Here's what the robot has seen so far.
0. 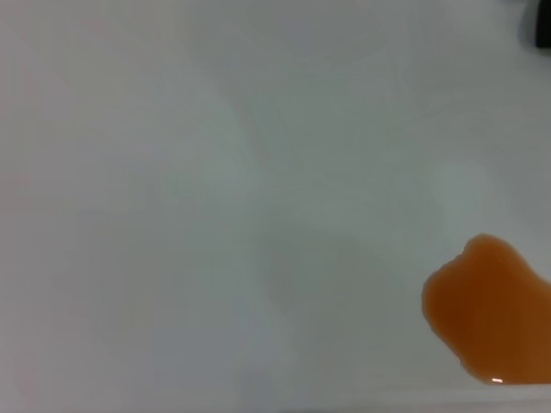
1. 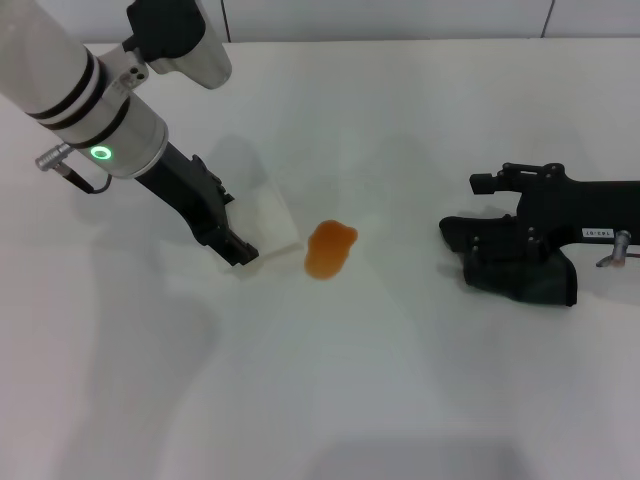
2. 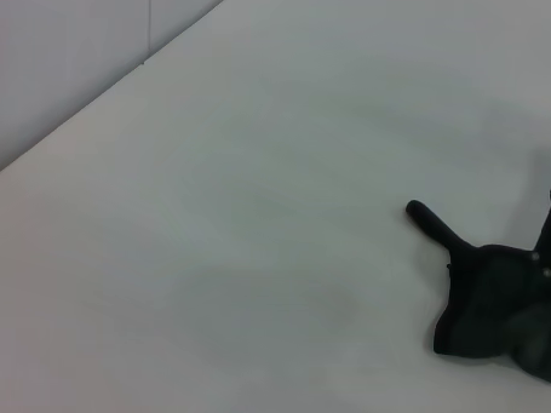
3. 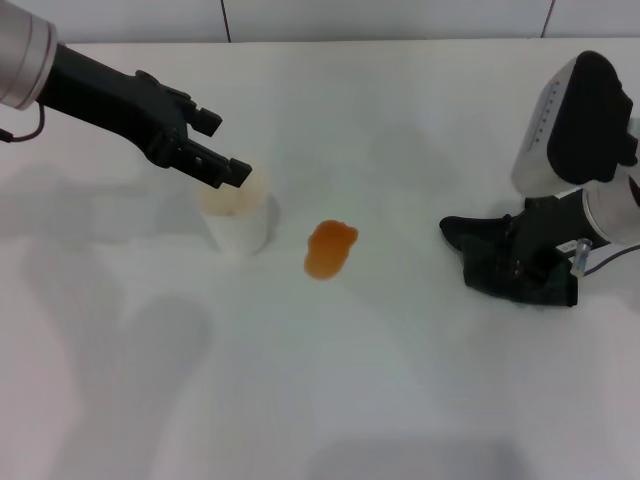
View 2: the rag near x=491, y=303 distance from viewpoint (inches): 16.9
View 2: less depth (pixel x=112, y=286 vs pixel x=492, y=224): pixel x=112, y=286
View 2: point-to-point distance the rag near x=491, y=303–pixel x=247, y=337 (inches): 5.7
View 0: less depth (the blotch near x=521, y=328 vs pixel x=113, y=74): blotch near x=521, y=328
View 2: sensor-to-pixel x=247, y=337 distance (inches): 16.2
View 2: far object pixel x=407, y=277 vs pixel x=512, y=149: pixel x=512, y=149
